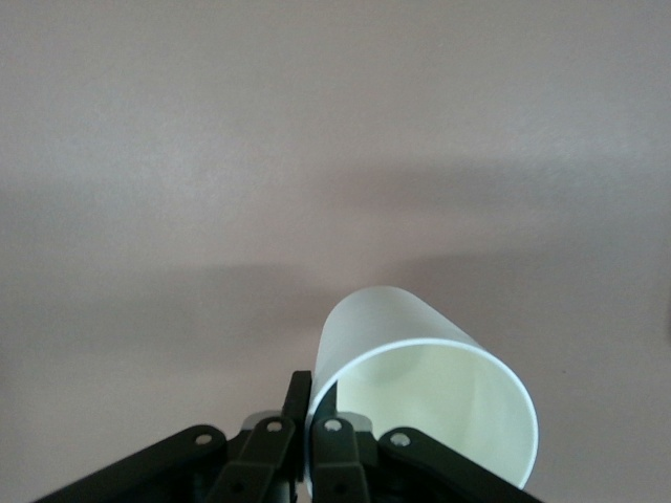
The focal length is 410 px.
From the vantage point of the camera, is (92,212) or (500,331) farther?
(500,331)

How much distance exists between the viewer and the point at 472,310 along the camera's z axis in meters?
0.30

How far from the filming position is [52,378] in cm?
30.0

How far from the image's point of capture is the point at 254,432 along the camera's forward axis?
0.377 feet

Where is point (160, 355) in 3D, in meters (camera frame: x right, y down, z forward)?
(-0.132, 0.074, 0.301)

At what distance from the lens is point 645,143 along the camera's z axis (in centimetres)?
28.7

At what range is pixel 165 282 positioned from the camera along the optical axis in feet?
0.95

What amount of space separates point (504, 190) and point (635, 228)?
10.6 cm

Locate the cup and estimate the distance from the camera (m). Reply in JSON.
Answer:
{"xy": [419, 402], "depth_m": 0.200}

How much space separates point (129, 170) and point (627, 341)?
1.286 feet

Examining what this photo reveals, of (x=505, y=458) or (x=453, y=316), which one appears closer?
(x=505, y=458)

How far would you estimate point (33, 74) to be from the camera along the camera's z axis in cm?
26.0

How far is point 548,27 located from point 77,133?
0.32 m

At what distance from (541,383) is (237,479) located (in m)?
0.30

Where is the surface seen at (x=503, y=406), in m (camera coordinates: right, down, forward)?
(0.061, 0.056, 0.150)

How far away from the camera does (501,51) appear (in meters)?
0.27

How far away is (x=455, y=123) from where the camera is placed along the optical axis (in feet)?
0.91
